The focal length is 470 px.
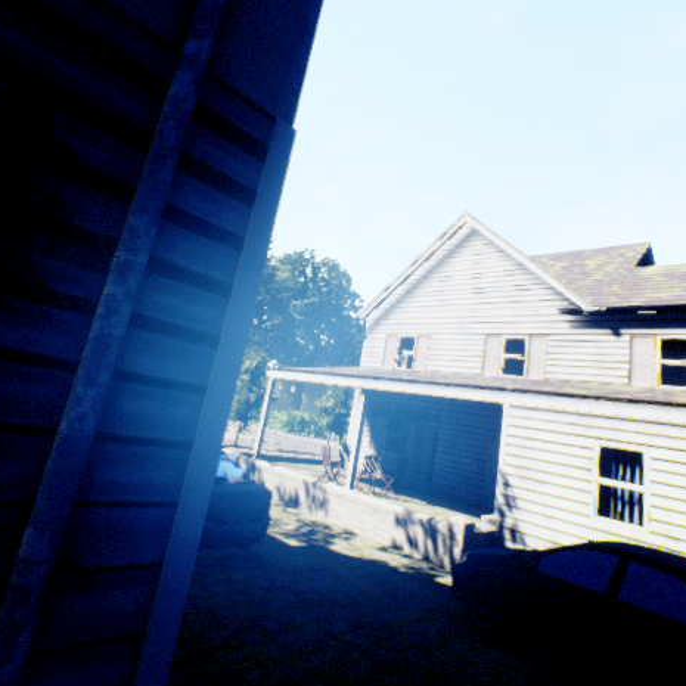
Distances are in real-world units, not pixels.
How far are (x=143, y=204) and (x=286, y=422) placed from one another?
69317 millimetres

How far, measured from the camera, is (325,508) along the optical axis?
42.5 feet

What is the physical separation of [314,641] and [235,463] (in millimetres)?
3868

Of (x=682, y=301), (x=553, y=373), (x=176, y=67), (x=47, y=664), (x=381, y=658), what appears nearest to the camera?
(x=47, y=664)

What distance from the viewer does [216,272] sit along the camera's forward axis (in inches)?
83.9

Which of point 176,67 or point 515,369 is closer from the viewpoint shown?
point 176,67

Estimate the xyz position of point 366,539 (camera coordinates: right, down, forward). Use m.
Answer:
(0.56, 4.48, 11.48)

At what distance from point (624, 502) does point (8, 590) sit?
35.7ft

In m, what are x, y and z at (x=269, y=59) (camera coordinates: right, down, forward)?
(-0.38, -1.45, 2.28)

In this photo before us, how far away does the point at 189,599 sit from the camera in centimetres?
661

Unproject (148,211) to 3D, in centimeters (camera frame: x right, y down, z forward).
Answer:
(-74, -51, 178)

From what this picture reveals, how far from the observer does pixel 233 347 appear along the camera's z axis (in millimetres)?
2191

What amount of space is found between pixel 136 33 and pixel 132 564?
2.11m

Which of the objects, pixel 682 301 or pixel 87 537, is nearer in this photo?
pixel 87 537

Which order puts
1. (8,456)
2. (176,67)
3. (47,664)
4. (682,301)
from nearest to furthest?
(8,456)
(47,664)
(176,67)
(682,301)

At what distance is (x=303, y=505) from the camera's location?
13576 mm

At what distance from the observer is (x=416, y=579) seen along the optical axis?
30.0ft

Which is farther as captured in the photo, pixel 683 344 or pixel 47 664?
pixel 683 344

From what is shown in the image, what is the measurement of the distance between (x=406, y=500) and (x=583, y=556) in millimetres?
8874

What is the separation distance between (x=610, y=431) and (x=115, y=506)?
406 inches

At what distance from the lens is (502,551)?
7505mm

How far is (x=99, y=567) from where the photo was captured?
1.86 meters

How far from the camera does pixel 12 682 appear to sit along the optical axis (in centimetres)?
159
